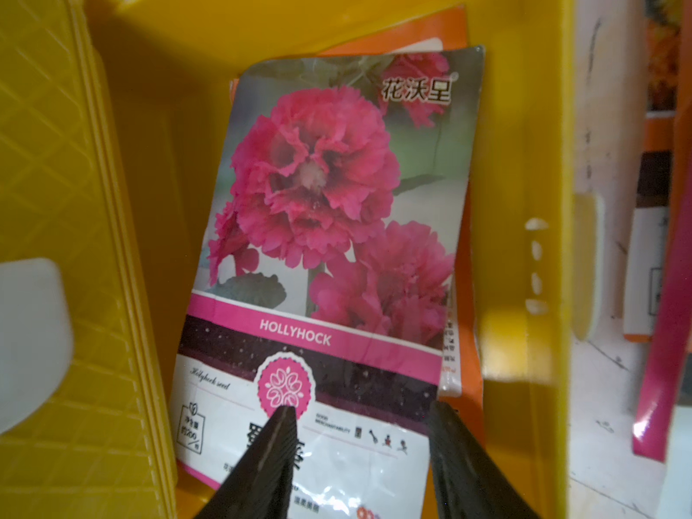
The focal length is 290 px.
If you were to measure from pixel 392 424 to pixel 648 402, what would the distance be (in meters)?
0.09

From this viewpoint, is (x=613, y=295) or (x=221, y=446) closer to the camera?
(x=613, y=295)

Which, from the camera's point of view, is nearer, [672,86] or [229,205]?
[672,86]

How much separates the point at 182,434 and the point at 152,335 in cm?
4.6

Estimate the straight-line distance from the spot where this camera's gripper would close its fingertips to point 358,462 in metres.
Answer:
0.02

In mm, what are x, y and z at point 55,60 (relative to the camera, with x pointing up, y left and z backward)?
(53, 82, -86)

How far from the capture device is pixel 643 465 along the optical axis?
0.347 feet

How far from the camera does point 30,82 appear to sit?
82mm

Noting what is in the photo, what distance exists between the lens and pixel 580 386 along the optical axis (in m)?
0.11

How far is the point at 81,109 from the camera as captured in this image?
0.299 ft

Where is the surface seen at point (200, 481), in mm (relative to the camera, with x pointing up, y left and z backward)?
(-87, 61, -127)

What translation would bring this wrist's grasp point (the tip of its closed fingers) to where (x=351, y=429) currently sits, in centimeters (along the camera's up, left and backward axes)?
(-0.8, 0.3, -1.0)

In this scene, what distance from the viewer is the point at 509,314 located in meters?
0.12

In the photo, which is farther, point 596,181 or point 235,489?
point 596,181

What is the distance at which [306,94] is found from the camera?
0.12 meters

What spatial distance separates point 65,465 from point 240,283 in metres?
0.07

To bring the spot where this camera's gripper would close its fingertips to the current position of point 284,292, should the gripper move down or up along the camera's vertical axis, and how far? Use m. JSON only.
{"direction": "up", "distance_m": 0.037}

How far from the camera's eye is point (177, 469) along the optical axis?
0.13 m

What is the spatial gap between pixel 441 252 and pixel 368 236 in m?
0.03

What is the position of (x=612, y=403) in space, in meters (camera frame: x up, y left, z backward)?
(-0.052, -0.103, -0.107)

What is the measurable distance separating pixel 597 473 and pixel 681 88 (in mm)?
133

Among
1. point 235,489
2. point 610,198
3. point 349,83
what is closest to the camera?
point 235,489

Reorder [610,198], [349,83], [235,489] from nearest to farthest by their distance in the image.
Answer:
[235,489] → [610,198] → [349,83]

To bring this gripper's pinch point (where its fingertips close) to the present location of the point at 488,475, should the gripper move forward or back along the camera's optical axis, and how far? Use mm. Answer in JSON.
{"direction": "back", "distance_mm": 32}

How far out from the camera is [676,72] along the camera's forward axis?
0.266 feet

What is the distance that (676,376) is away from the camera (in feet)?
0.27

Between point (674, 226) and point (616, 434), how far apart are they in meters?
0.08
